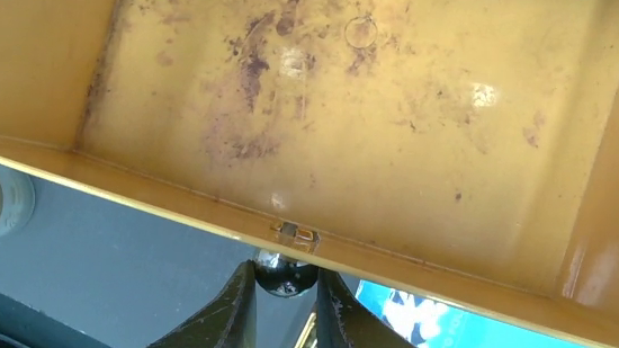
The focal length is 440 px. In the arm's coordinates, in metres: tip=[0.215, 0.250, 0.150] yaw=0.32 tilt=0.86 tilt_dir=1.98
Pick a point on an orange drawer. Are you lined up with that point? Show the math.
Orange drawer: pixel (368, 85)
Where the gripper would land if lowered vertically: (289, 271)
Offset right in the picture ≈ 0.028 m
Offset up in the picture ≈ 0.072 m
Picture right, in the arm's axes = (cos(yaw), sin(yaw)) = (cos(0.32), sin(0.32)) = (0.949, 0.315)
Picture up, in the arm's axes = (-sin(yaw), cos(yaw)) = (-0.315, 0.949)
Move = offset right × picture right + offset up × picture up = 0.028 × (0.949, 0.315) + 0.072 × (-0.315, 0.949) = (0.004, 0.077) m
Goal = tip + move = (0.215, 0.250) + (0.004, 0.077) = (0.219, 0.327) m
Length of the move = √(0.004² + 0.077²) = 0.077 m
Lined up (within 0.02 m)? 0.077 ≥ 0.02, so no
